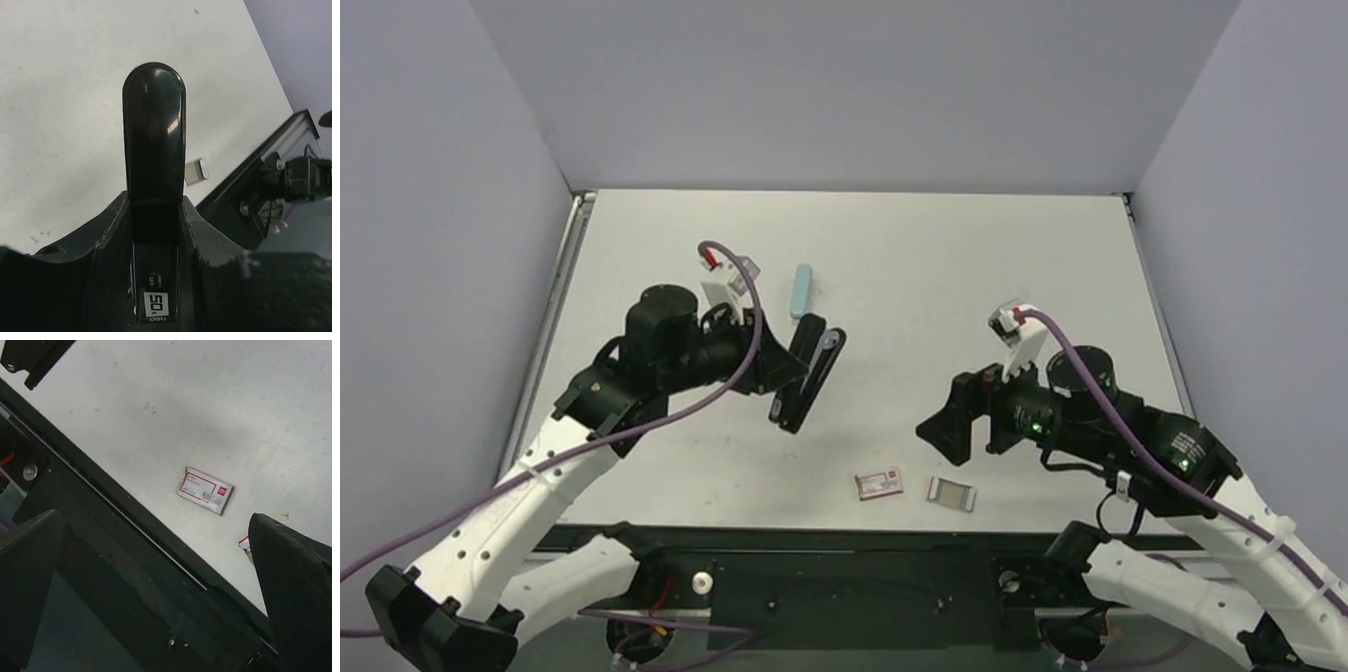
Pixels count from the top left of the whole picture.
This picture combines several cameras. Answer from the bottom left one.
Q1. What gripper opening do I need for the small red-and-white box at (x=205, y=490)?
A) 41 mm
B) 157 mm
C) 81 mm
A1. A)

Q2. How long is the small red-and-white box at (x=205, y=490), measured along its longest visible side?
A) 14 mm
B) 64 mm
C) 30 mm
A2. B)

